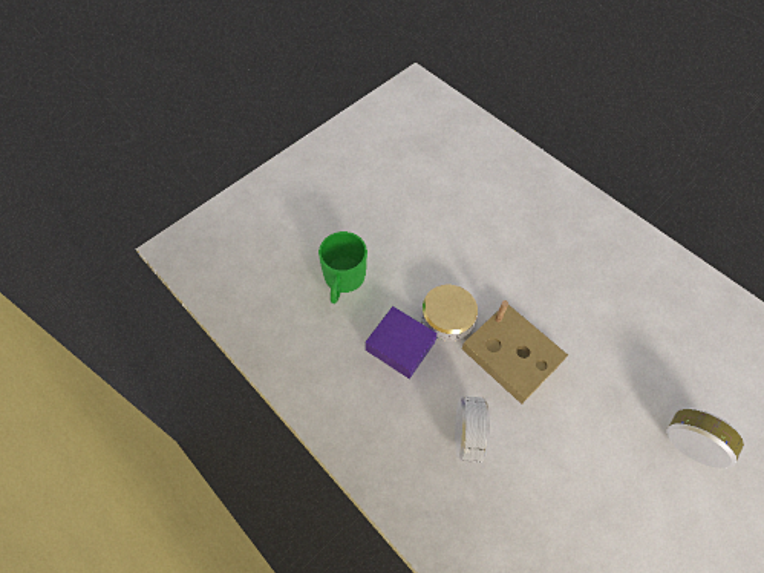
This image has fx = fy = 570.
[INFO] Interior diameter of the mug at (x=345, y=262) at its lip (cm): 6.8 centimeters
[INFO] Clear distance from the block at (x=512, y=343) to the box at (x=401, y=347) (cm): 4.1 centimeters
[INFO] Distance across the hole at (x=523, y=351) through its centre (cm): 2.1 centimeters
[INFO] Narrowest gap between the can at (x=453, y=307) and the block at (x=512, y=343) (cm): 0.8 centimeters
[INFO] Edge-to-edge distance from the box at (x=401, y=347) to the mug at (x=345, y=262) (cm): 7.0 centimeters
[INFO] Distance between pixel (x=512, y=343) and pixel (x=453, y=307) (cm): 10.2 centimeters
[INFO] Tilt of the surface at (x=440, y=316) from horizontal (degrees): 1°
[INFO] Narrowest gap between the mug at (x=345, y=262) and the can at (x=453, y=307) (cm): 10.4 centimeters
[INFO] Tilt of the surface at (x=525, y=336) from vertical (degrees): 90°
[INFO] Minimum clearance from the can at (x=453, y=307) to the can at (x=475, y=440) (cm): 10.1 centimeters
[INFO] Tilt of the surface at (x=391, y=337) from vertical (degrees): 90°
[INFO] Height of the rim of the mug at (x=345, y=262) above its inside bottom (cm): 6.7 centimeters
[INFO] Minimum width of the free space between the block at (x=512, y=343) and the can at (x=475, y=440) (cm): 5.4 centimeters
